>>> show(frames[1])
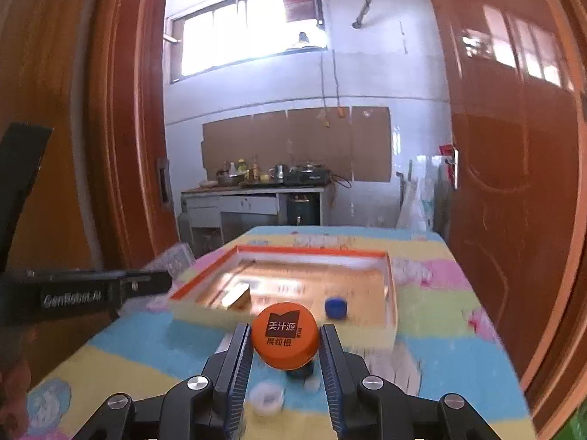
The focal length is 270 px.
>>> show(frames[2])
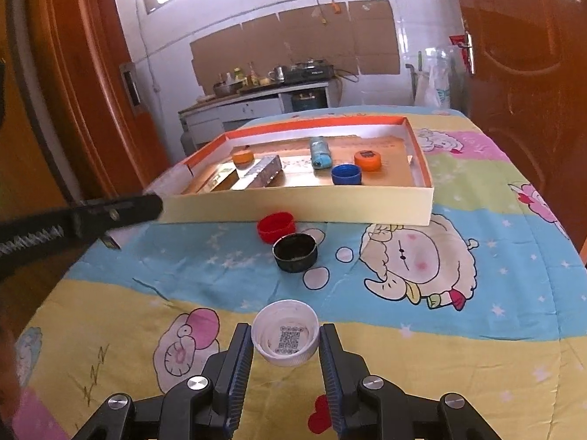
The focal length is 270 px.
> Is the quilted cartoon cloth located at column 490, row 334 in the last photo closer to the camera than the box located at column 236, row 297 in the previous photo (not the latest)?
Yes
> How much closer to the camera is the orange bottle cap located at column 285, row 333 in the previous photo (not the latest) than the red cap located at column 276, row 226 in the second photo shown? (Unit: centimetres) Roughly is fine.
11 centimeters
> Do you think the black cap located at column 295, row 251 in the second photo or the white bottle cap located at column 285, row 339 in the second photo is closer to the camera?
The white bottle cap
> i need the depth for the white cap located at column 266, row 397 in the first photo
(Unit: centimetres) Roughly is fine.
22 centimeters
